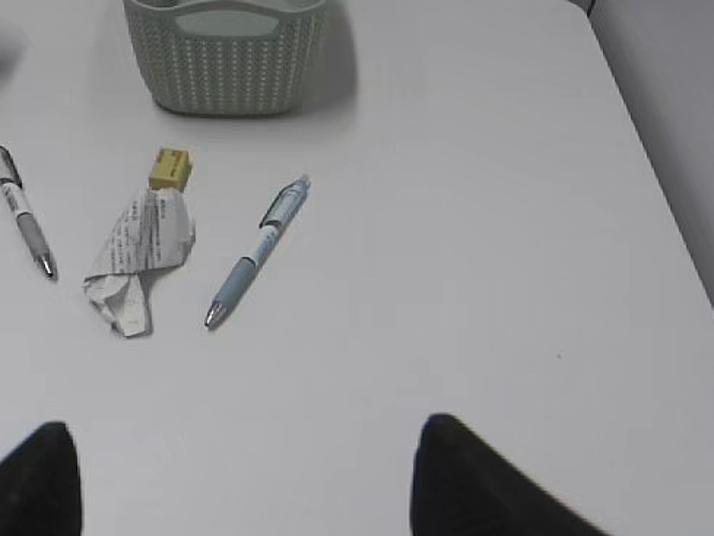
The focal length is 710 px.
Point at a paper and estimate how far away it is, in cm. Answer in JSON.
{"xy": [154, 232], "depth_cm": 43.0}
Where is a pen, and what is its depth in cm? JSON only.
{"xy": [289, 200], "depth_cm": 47.4}
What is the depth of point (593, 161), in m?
0.513
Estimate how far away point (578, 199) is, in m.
0.488
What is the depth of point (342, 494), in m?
0.354
